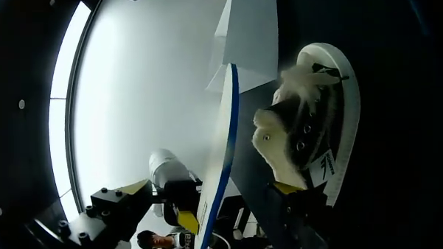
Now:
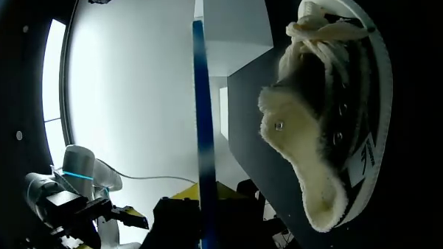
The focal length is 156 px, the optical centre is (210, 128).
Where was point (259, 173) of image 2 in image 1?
[247, 184]
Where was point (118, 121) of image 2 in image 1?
[121, 116]
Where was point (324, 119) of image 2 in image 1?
[291, 132]
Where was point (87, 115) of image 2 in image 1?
[93, 102]
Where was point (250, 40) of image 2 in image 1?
[259, 70]
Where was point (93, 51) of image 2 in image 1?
[112, 43]
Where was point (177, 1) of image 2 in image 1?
[200, 14]
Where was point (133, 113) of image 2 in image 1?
[137, 111]
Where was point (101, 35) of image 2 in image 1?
[123, 30]
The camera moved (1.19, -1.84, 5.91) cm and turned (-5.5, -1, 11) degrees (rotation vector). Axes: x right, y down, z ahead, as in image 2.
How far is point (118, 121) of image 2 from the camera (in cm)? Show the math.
Match in image 1: (121, 116)
Lens distortion: too large to triangulate
Depth by eye ~ 140.5 cm
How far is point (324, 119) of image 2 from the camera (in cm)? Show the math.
Match in image 1: (291, 132)
Lens distortion: too large to triangulate
Depth by eye ~ 7.1 cm
